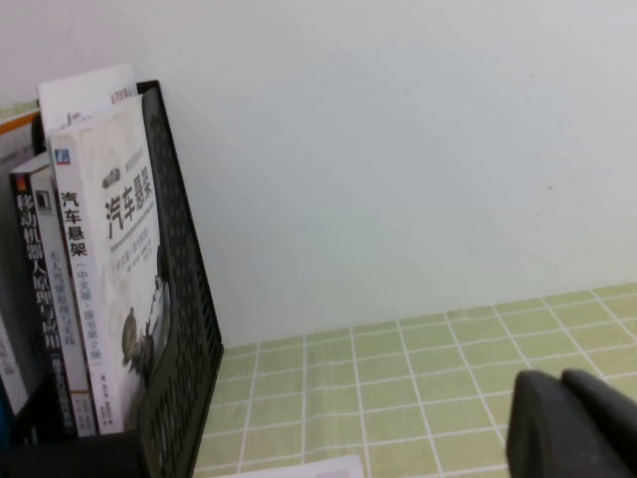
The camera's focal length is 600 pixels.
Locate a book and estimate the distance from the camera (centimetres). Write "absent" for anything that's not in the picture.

(114, 270), 35 cm

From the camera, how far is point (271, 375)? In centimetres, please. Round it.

55 cm

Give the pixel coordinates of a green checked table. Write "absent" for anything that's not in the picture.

(418, 369)

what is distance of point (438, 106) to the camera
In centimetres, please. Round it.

52 cm

